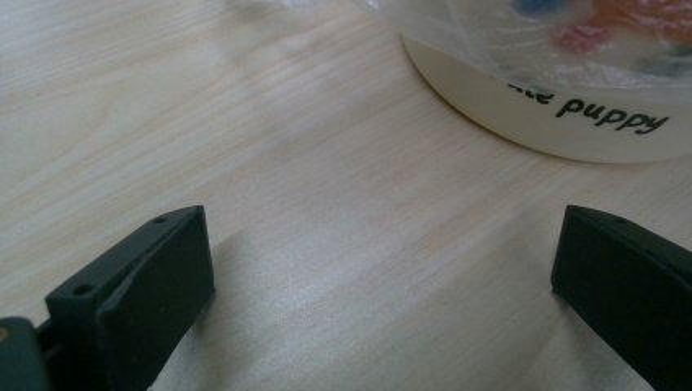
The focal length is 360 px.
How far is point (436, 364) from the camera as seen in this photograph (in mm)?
102

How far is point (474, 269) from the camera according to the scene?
114 millimetres

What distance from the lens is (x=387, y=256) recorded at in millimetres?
116

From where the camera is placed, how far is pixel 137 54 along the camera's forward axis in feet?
0.512

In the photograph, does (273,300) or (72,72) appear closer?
(273,300)

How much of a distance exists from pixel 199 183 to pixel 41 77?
0.092 meters

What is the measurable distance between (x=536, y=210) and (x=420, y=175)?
0.042 metres

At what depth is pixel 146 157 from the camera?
132 mm

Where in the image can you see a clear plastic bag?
[523,31]

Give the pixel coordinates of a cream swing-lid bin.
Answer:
(563, 123)

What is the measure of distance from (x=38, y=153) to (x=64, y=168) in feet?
0.045

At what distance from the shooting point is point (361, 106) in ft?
0.473

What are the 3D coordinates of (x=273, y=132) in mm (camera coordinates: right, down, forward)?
(-28, -25, 138)

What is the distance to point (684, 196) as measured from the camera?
0.127 metres

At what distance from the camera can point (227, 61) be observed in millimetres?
155

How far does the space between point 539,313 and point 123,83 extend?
0.589ft

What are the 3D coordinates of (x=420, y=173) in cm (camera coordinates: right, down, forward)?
(2.7, -0.8, 13.1)
